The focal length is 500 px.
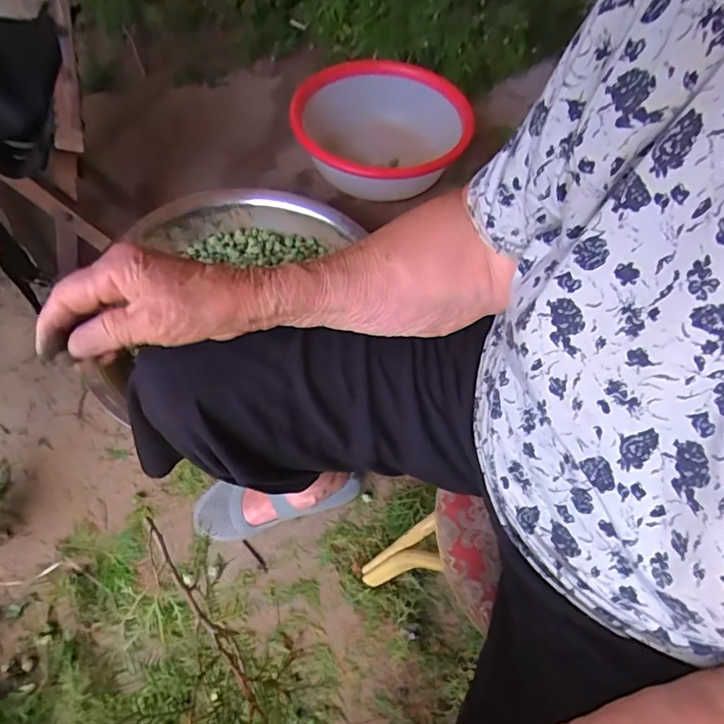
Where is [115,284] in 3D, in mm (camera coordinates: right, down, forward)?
(-144, -45, 293)

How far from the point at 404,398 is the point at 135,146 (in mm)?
1129

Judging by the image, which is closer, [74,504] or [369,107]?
[74,504]

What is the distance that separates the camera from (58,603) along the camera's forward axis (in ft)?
2.124

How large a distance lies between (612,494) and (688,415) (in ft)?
0.182

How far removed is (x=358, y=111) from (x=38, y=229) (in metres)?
0.692

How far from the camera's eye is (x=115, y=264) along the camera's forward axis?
29.2 cm

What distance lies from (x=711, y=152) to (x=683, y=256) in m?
0.041

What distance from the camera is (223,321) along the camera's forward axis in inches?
12.22

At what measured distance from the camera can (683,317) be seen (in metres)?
0.216

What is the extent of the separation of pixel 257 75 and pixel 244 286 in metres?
1.146

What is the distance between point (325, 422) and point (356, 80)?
3.039 ft

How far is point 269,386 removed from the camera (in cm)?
37.7

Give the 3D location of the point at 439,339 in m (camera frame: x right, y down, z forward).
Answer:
(0.062, -0.018, 0.403)

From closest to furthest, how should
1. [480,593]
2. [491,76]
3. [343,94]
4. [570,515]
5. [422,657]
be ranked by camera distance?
1. [570,515]
2. [480,593]
3. [422,657]
4. [343,94]
5. [491,76]

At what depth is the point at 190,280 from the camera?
29.9 centimetres

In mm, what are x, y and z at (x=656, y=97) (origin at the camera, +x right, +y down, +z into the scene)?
(118, -106, 201)

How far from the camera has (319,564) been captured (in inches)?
27.52

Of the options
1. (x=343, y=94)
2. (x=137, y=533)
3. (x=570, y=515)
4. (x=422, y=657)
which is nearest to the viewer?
(x=570, y=515)

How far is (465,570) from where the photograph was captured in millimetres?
438

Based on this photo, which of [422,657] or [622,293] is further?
[422,657]

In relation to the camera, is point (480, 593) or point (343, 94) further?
point (343, 94)

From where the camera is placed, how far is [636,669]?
312 millimetres
